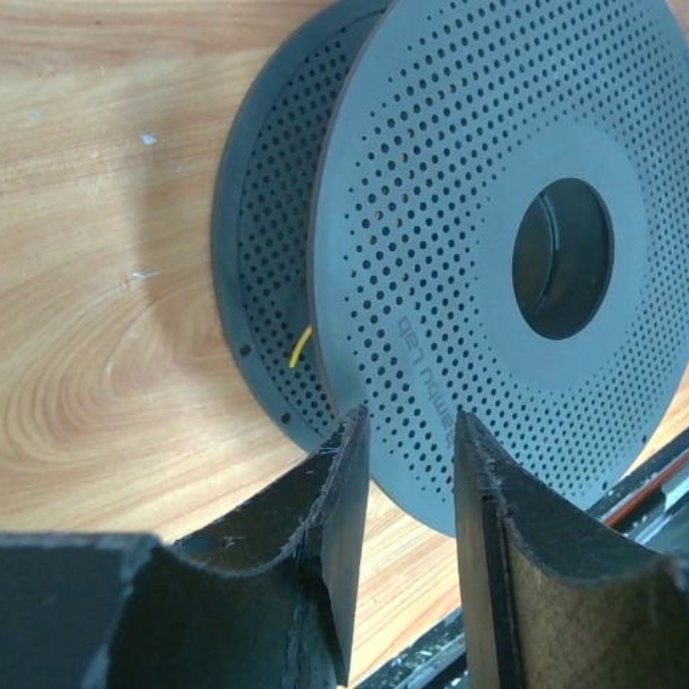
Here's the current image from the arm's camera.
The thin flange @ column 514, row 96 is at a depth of seven inches.
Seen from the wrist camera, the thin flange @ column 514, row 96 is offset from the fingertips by one inch to the right.
